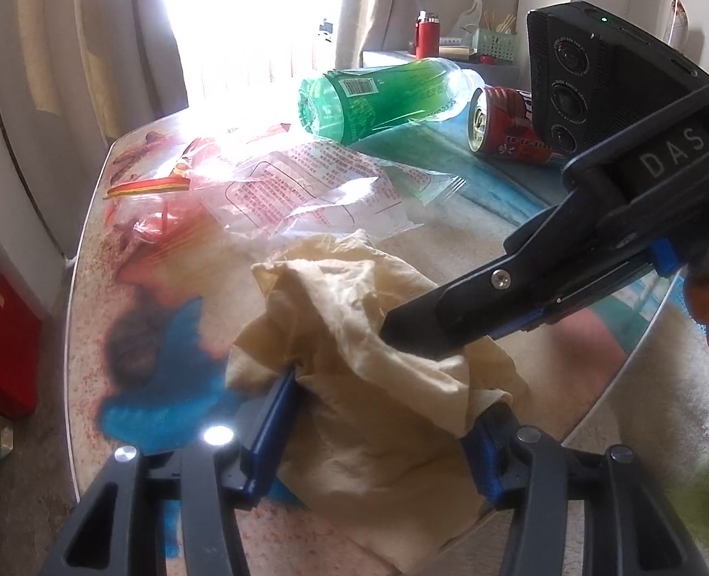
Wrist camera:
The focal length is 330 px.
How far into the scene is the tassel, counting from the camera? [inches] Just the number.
Not in the image.

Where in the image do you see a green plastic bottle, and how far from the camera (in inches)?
x=384, y=98, 9.3 inches

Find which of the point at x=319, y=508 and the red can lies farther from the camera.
red can

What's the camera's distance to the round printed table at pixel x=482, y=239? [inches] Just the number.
7.3

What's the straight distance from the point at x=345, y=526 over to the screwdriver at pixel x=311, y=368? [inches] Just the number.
No screwdriver in this image.

